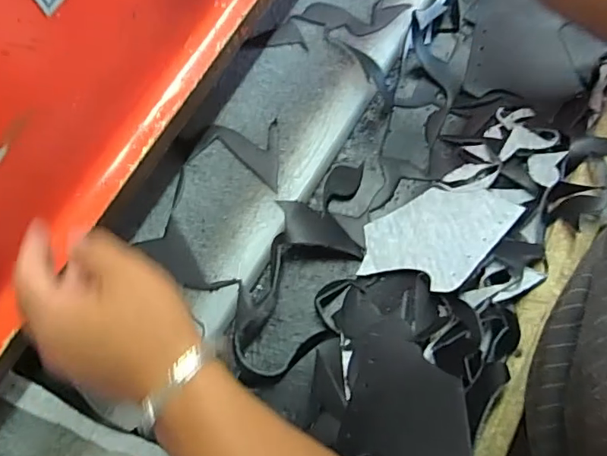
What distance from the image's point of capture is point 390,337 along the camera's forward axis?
1.359 feet

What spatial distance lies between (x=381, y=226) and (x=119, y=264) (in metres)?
0.254

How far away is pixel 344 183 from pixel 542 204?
0.575ft

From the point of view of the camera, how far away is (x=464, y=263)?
0.410 metres

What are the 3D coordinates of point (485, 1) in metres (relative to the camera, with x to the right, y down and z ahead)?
(0.194, -0.241, 0.528)

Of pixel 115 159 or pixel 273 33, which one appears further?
pixel 273 33

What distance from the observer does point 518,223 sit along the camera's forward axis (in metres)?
0.414

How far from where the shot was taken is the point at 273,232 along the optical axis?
0.437 m

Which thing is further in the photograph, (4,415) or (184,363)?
(4,415)

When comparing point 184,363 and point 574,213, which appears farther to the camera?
point 574,213

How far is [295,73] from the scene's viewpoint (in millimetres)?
489

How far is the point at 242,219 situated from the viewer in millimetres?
444

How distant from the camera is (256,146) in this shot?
0.464 meters

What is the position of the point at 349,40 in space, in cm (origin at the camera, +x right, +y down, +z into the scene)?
(4.5, -18.6, 49.3)

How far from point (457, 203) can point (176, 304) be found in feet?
0.905

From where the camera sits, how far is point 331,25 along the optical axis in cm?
50.1

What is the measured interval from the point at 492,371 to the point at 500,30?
1.158ft

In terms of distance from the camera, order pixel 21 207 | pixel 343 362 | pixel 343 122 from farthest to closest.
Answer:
pixel 343 122 → pixel 343 362 → pixel 21 207

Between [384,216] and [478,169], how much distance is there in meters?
0.096

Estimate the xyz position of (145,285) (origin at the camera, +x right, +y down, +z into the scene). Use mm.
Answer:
(-89, 32, 280)

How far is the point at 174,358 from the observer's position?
0.849 feet

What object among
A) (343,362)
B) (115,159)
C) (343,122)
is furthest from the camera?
(343,122)

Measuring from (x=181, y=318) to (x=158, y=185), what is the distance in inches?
8.65
